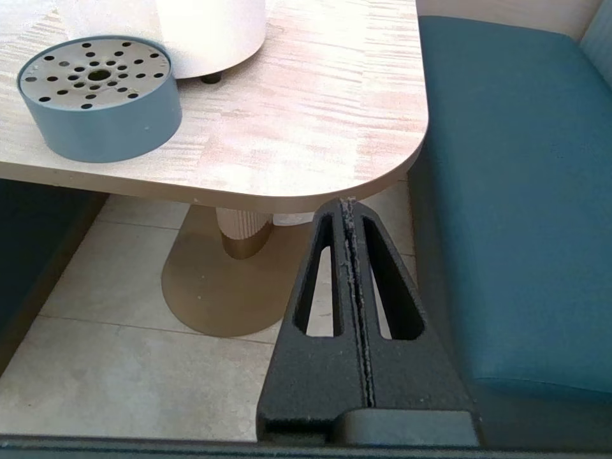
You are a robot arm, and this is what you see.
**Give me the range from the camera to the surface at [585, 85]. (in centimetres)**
101.3 cm from the camera.

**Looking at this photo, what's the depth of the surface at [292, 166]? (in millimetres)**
It's 325 mm away.

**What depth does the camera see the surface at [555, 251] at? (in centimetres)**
Estimated at 67.2 cm.

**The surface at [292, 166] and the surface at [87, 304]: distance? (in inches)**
My estimate is 35.2 in.

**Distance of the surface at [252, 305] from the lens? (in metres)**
Its depth is about 1.003 m.

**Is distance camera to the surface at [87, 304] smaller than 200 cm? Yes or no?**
Yes

